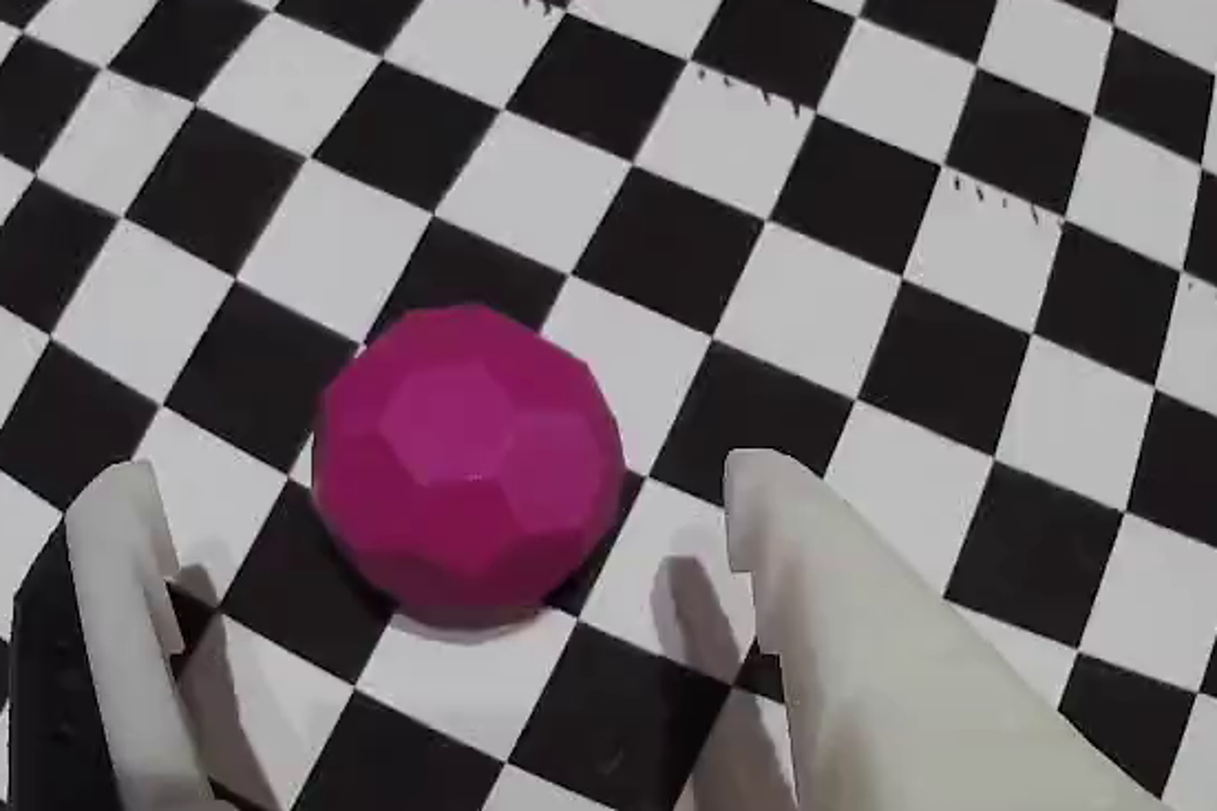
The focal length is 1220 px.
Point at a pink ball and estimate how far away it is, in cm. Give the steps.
Pixel: (469, 451)
Opposite edges: (360, 355), (573, 569)
Apparent span = sqrt((573 - 360)^2 + (569 - 355)^2) = 302 px
True span: about 3.1 cm
Distance = focal length * true span / apparent span = 1220 * 3.1 / 302 = 12.5 cm
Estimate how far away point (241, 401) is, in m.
0.15
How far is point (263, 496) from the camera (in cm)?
14.3
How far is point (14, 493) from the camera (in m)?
0.14
